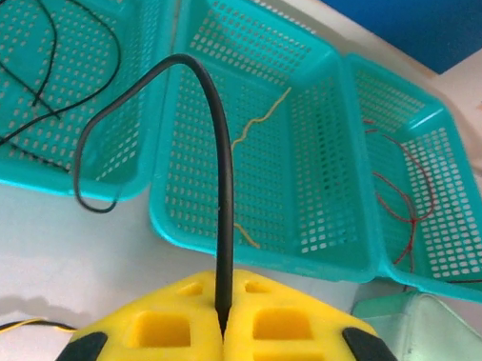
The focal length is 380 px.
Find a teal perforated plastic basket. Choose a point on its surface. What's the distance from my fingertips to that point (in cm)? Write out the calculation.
Where the fingertips would meet: at (224, 290), depth ≈ 9.4 cm
Teal perforated plastic basket: at (453, 244), depth ≈ 57.7 cm
Forward = object depth - fingertip depth = 57.7 - 9.4 = 48.3 cm
Right of the fingertips ≈ 36.4 cm
Down from the fingertips ≈ 11.1 cm
Straight-line distance = √(forward² + right² + down²) = √(48.3² + 36.4² + 11.1²) = 61.5 cm
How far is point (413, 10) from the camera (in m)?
0.563
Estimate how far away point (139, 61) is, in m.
0.411
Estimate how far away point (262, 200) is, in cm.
49.4
